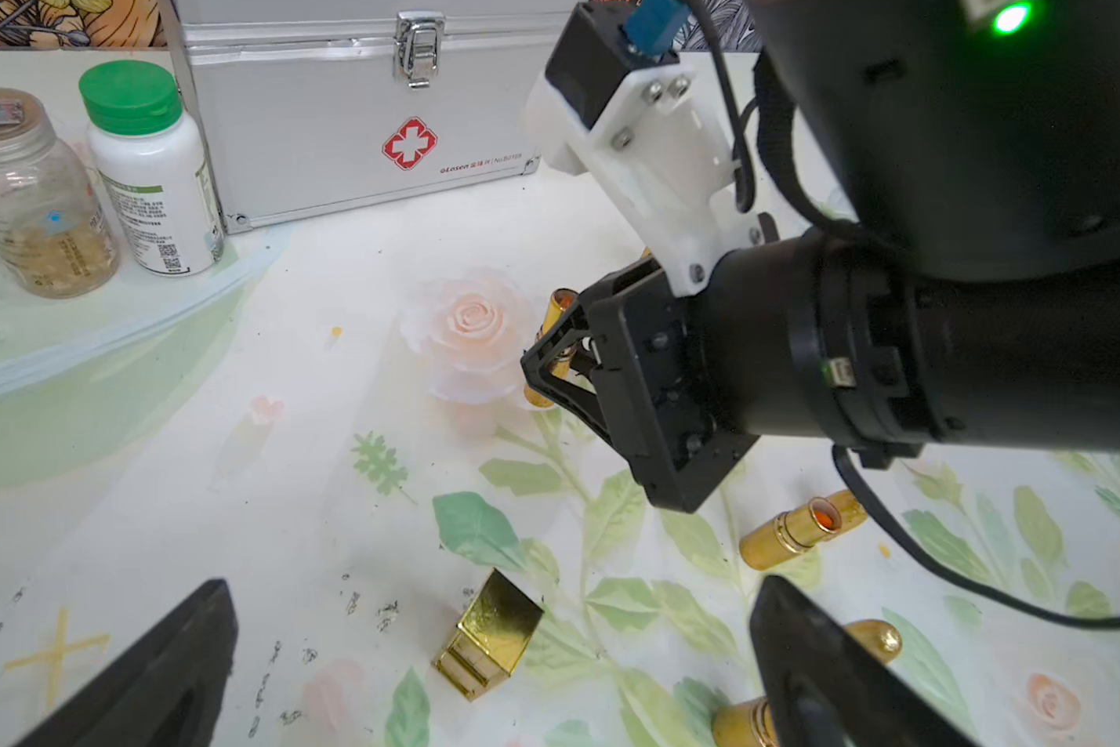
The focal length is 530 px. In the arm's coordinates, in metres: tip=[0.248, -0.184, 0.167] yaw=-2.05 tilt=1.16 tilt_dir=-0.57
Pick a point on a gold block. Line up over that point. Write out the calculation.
Gold block: pixel (482, 652)
Spot straight below the gripper: (421, 704)
Offset right in the image ≈ 0.013 m
Offset up in the image ≈ 0.008 m
Image right, in the arm's axes = (cos(yaw), sin(yaw)) = (cos(-2.05), sin(-2.05)) = (-0.461, -0.887)
Image up, in the arm's axes = (-sin(yaw), cos(yaw)) = (0.887, -0.461)
Move = offset right × image right + offset up × image up = 0.013 × (-0.461, -0.887) + 0.008 × (0.887, -0.461) = (0.001, -0.015) m
Target = tip + move = (0.248, -0.184) + (0.001, -0.015) = (0.249, -0.199) m
Distance to move = √(0.001² + (-0.015)²) = 0.015 m
Already lined up (within 0.02 m)? 0.015 < 0.02, so yes
